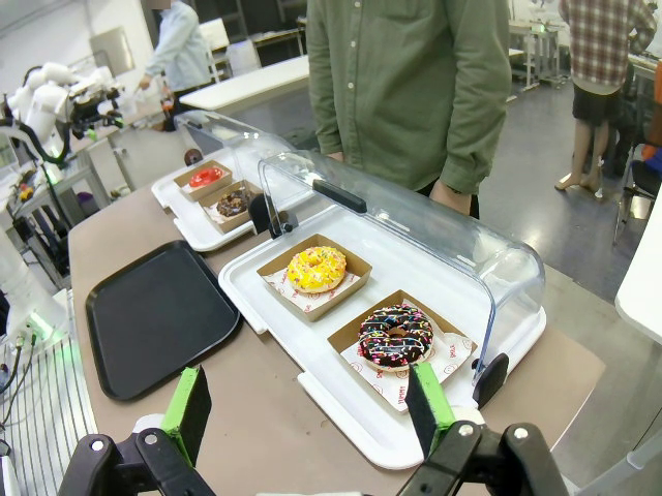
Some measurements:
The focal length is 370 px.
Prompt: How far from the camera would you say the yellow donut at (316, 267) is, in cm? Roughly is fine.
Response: 57 cm

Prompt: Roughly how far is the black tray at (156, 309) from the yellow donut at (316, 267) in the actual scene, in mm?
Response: 302 mm

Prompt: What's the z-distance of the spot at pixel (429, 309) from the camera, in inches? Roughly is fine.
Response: 19 in

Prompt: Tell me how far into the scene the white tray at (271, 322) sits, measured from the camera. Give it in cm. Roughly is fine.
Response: 53 cm

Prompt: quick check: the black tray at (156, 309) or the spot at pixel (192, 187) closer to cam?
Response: the black tray at (156, 309)

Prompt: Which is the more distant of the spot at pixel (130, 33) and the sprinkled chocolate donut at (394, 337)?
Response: the spot at pixel (130, 33)

